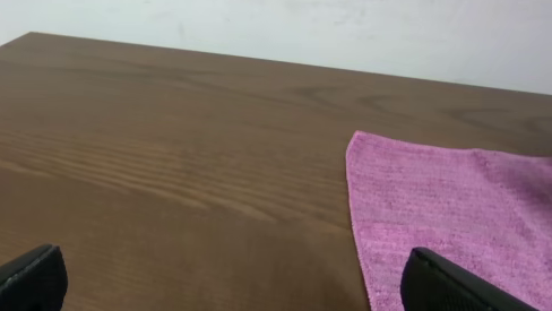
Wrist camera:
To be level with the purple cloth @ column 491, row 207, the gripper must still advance 208 mm.
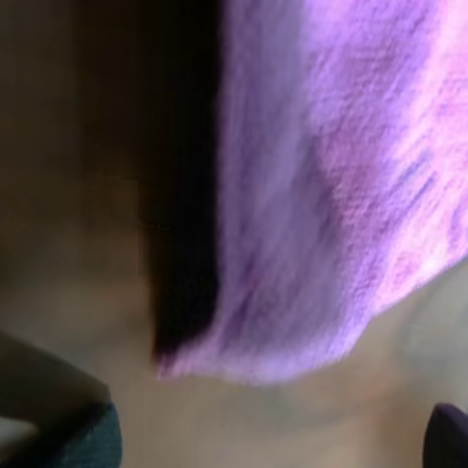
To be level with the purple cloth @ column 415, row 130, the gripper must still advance 57 mm.
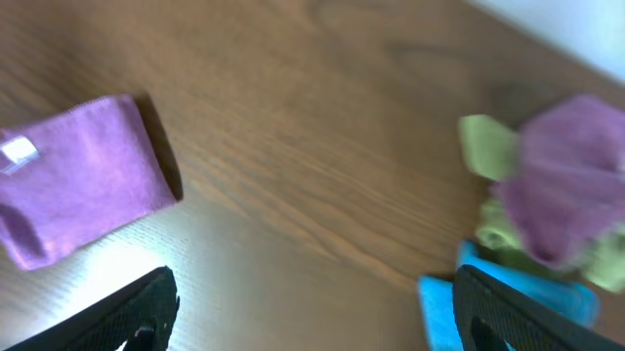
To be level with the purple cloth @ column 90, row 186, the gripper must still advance 188 mm.
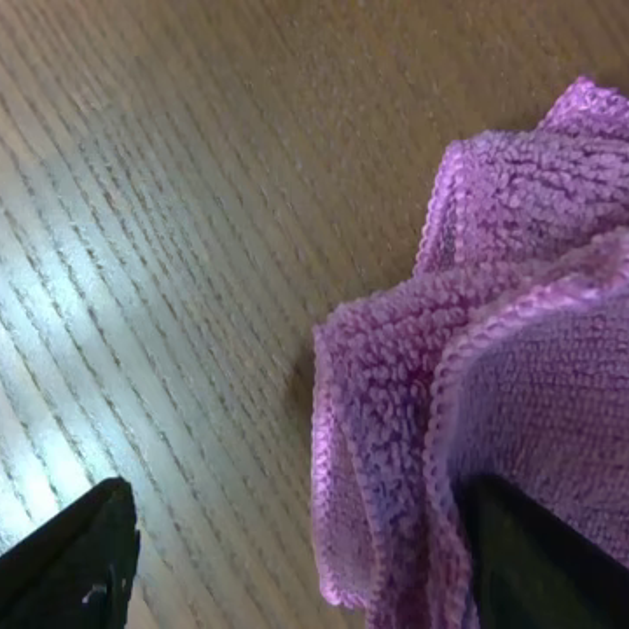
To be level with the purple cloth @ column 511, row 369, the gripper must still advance 16 mm.
